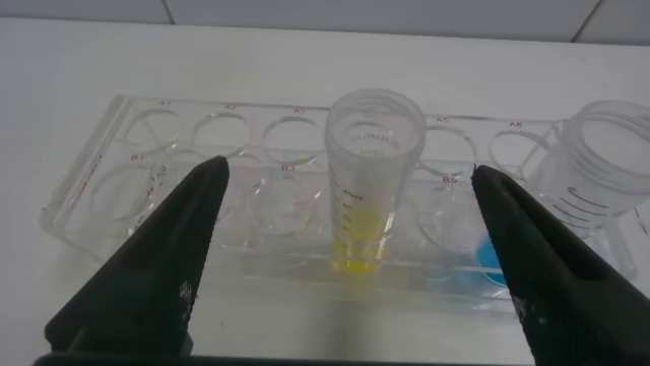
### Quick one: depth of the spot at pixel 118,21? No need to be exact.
The spot at pixel 118,21 is at a depth of 35 cm.

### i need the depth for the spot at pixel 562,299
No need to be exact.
Looking through the camera, the spot at pixel 562,299 is about 7 cm away.

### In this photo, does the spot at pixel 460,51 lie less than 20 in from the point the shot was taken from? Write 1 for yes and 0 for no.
1

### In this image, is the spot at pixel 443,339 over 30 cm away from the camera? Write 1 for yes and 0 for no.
0

